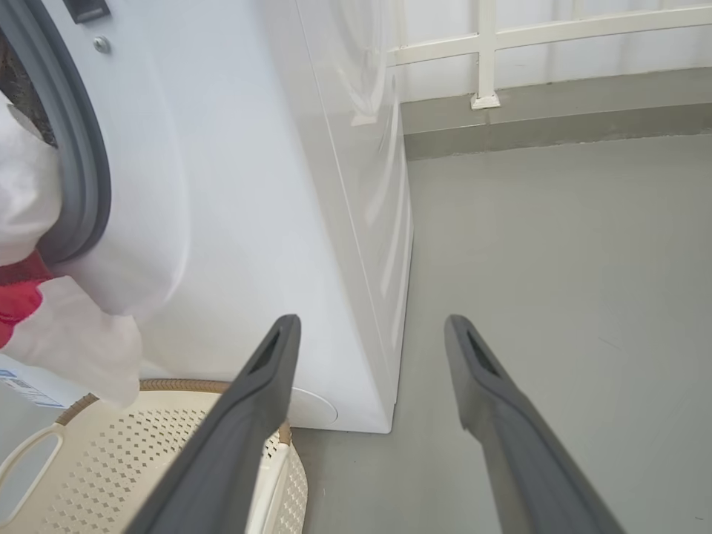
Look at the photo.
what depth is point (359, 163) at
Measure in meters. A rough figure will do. Roughly 0.30m.
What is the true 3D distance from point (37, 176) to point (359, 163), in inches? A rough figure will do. Roughly 9in.
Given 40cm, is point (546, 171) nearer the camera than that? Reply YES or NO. NO.
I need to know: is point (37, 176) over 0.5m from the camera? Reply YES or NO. NO.
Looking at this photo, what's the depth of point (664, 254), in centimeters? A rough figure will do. Roughly 56cm.
